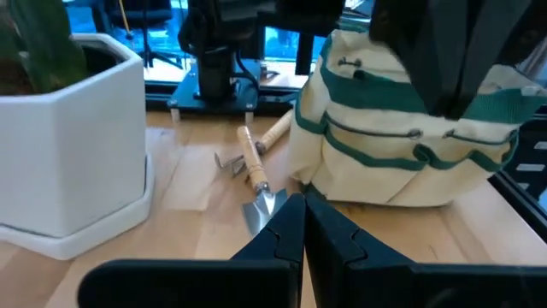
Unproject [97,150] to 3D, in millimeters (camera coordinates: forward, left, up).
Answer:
(187, 121, 5)

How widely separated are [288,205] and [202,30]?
0.31 metres

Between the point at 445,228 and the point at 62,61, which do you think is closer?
the point at 62,61

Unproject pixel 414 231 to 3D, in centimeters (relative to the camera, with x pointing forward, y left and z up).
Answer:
(26.4, -13.4, -7.2)

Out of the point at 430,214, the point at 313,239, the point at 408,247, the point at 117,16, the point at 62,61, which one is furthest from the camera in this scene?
the point at 117,16

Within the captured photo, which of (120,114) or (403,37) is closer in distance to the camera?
(403,37)

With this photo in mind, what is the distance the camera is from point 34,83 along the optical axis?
0.17m

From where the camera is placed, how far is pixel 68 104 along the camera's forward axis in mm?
154

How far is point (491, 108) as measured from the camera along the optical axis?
0.635 ft

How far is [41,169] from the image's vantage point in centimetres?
17.0

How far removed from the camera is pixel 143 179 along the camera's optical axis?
24.2cm

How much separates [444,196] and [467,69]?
0.672ft

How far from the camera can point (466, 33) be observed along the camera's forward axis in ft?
0.29

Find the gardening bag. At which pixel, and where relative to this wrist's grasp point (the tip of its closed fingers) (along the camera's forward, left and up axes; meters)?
(410, 128), offset (0.089, -0.087, 0.039)

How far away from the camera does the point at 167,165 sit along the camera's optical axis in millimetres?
319

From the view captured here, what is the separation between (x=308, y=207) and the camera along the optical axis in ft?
0.30

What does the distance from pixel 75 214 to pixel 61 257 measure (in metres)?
0.04

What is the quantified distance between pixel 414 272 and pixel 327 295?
0.140 feet
